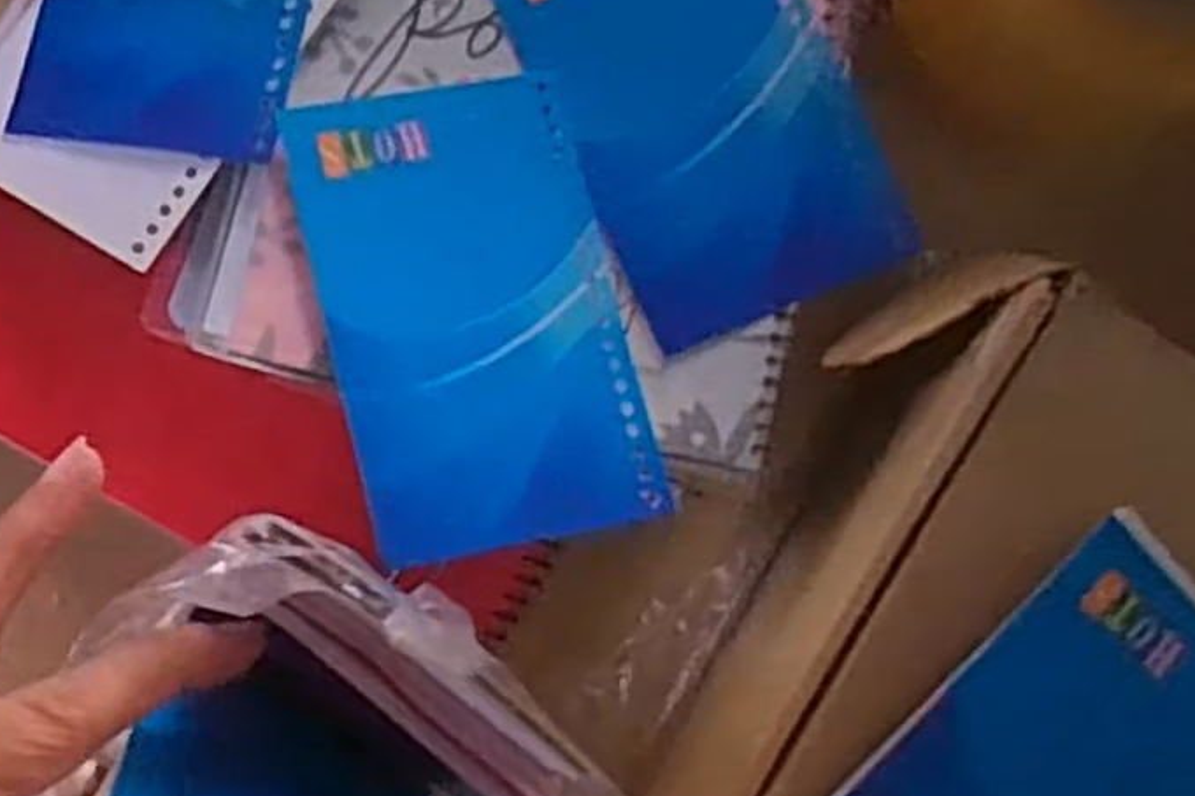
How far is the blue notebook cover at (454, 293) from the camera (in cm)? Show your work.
Edges: (417, 90), (536, 544)
Physical span ≈ 12.7 cm
Span in the image = √((536 − 417)² + (544 − 90)²) = 469 px
Focal length ≈ 1280 px
Depth = focal length × physical span / span in the image = 1280 × 12.7 / 469 = 34.7 cm
